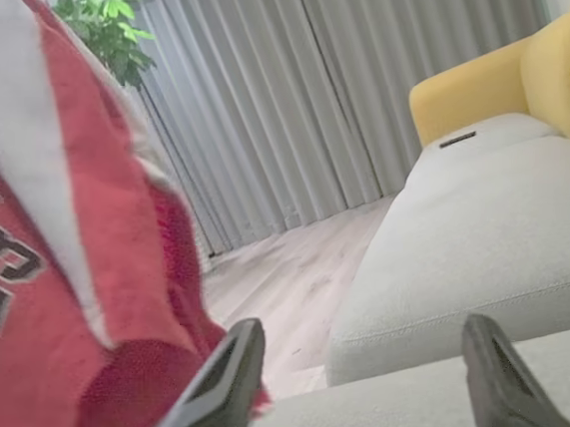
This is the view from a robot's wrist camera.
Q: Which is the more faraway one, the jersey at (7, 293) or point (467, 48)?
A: point (467, 48)
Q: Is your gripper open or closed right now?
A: It's open
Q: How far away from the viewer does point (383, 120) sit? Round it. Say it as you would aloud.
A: twelve feet
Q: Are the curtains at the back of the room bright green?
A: No, the curtains at the back are grey.
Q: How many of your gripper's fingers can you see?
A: Two fingers
